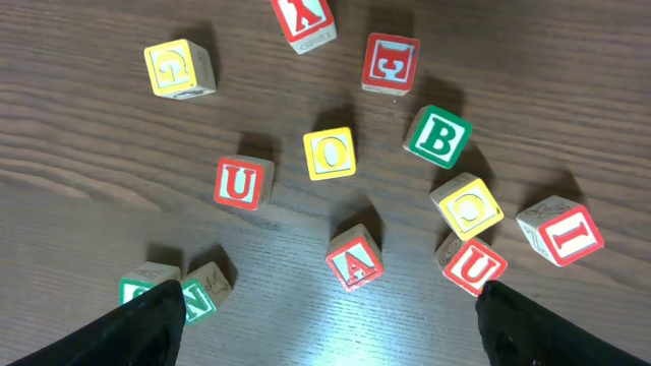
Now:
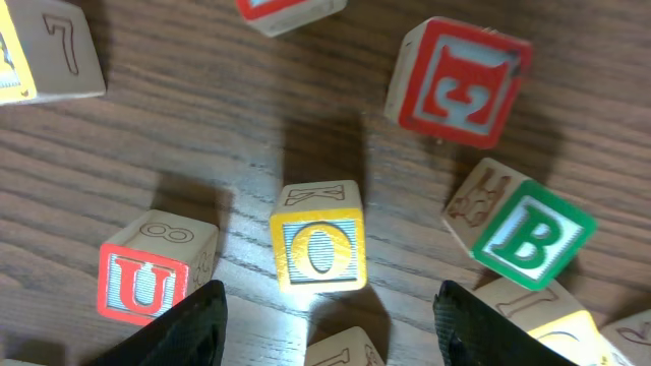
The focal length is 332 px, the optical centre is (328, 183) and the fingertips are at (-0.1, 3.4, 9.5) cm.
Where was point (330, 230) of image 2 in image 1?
[335, 141]
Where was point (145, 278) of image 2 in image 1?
[240, 176]
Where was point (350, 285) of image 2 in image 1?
[347, 172]
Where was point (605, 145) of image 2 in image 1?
[489, 95]
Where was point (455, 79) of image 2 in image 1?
[386, 58]
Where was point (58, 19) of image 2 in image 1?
[201, 54]
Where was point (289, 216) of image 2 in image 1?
[313, 134]
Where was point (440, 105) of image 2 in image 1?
[381, 71]
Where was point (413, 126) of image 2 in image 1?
[370, 83]
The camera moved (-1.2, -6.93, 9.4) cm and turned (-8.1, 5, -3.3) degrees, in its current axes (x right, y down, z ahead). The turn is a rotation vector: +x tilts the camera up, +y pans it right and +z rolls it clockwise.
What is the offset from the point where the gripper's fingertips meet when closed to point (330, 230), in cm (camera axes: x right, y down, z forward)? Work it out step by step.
Same point in image 1: (335, 141)
Lens distortion: small
With the camera's turn undone = (335, 141) rotated by (8.1, -5, 3.3) degrees = (310, 92)
Parallax in y = 92 − 230 = -138 px
Pixels from centre = 92 − 183 = -91 px
Depth = (focal length × move down − pixels from centre × move ahead) ÷ parallax = (332 × (-6.93) − (-91) × 9.4) ÷ (-138) = (-2300.76 − (-855.4)) ÷ (-138) = -1445.36 ÷ (-138) = 10.5 cm
Right of the camera = (x − centre x) × depth ÷ focal length = (330 − 328) × 10.5 ÷ 332 = 0.1 cm
Down from the camera = (y − centre y) × depth ÷ focal length = (230 − 183) × 10.5 ÷ 332 = 1.5 cm
Offset = (right, down, depth) − fingertips = (0.1, 1.5, 10.5) − (-0.1, 3.4, 9.5) = (0.2, -1.9, 1.0) cm
Would closing now pinch that exact spot? no
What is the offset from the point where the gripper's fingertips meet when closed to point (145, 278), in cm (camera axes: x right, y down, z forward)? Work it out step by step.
Same point in image 1: (240, 176)
Lens distortion: small
With the camera's turn undone = (240, 176) rotated by (8.1, -5, 3.3) degrees = (209, 122)
Parallax in y = 122 − 278 = -156 px
Pixels from centre = 122 − 183 = -61 px
Depth = (focal length × move down − pixels from centre × move ahead) ÷ parallax = (332 × (-6.93) − (-61) × 9.4) ÷ (-156) = (-2300.76 − (-573.4)) ÷ (-156) = -1727.36 ÷ (-156) = 11.1 cm
Right of the camera = (x − centre x) × depth ÷ focal length = (145 − 328) × 11.1 ÷ 332 = -6.1 cm
Down from the camera = (y − centre y) × depth ÷ focal length = (278 − 183) × 11.1 ÷ 332 = 3.2 cm
Offset = (right, down, depth) − fingertips = (-6.1, 3.2, 11.1) − (-0.1, 3.4, 9.5) = (-6.0, -0.2, 1.6) cm
Would closing now pinch that exact spot? no
